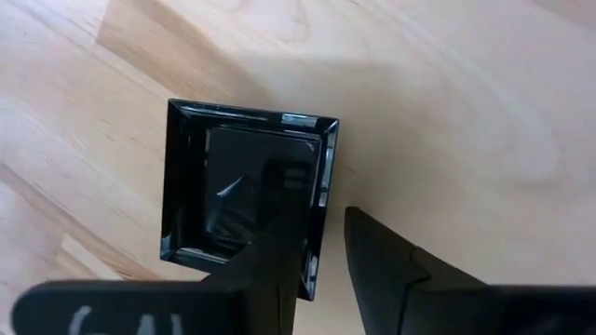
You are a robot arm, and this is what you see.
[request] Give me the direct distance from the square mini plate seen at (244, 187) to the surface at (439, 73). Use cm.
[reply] 7.9
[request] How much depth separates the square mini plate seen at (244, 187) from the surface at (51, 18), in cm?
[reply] 3.7
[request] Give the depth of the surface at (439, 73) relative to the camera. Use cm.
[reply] 10.3
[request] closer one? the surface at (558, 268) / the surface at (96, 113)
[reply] surface at (558, 268)
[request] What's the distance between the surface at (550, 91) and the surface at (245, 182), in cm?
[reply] 10.5
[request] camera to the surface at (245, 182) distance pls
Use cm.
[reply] 11.1
